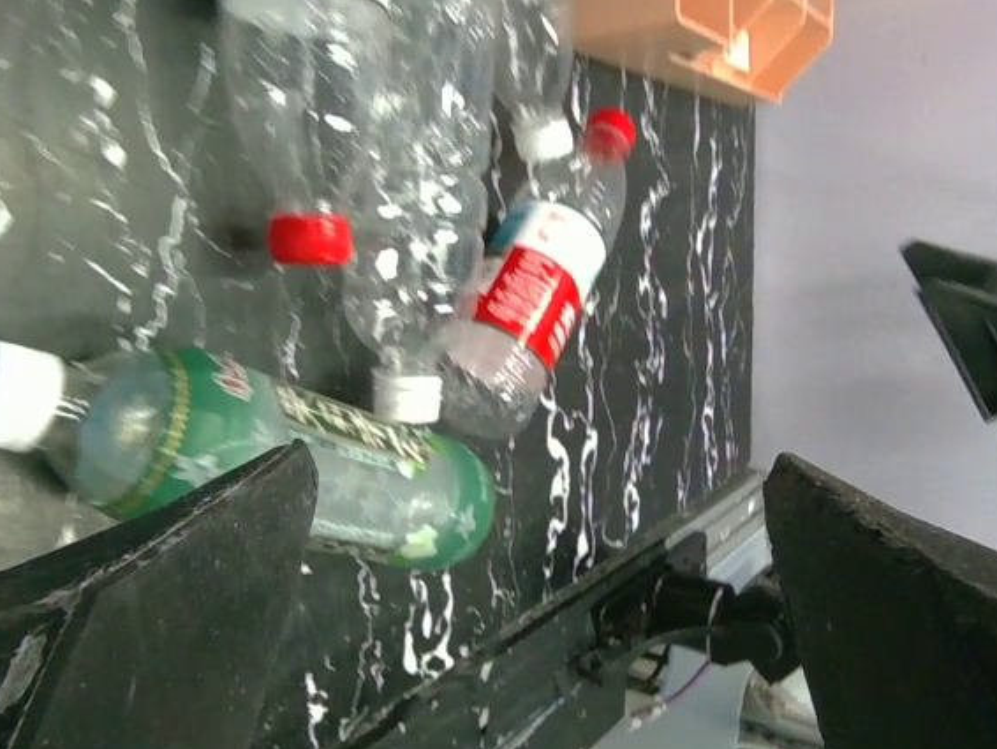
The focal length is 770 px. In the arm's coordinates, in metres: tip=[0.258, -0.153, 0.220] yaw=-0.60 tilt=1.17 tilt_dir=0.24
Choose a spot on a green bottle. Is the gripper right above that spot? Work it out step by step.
Green bottle: pixel (221, 416)
Going straight down, the gripper lands at: (106, 383)
Offset right in the image ≈ 0.025 m
Offset up in the image ≈ -0.012 m
Image right, in the arm's axes = (cos(yaw), sin(yaw)) = (cos(-0.60), sin(-0.60)) = (0.825, -0.565)
Image up, in the arm's axes = (-sin(yaw), cos(yaw)) = (0.565, 0.825)
Move = offset right × image right + offset up × image up = 0.025 × (0.825, -0.565) + (-0.012) × (0.565, 0.825) = (0.014, -0.024) m
New position = tip + move = (0.258, -0.153) + (0.014, -0.024) = (0.272, -0.177) m
Distance to move = √(0.014² + (-0.024)²) = 0.028 m
Lined up (within 0.02 m)? 0.028 ≥ 0.02, so no
